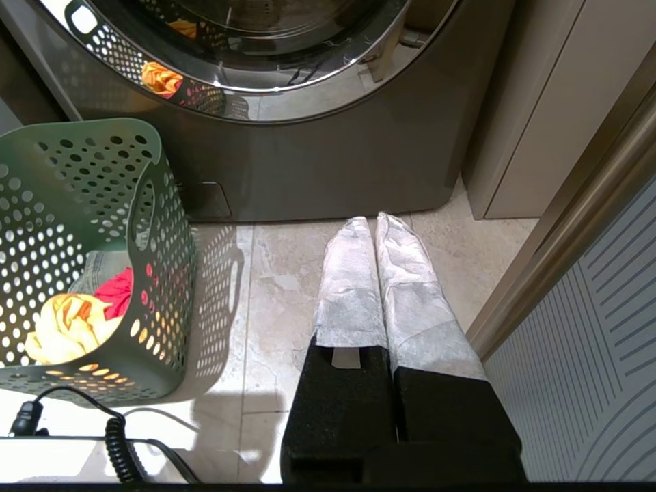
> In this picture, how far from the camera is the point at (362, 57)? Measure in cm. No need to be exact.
59 centimetres
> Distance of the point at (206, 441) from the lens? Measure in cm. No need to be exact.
73 centimetres
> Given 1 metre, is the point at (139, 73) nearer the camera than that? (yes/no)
Yes
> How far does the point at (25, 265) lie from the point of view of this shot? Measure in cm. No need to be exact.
73 centimetres
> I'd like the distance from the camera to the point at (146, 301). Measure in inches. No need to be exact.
24 inches
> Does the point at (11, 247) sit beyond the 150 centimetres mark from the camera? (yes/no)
No
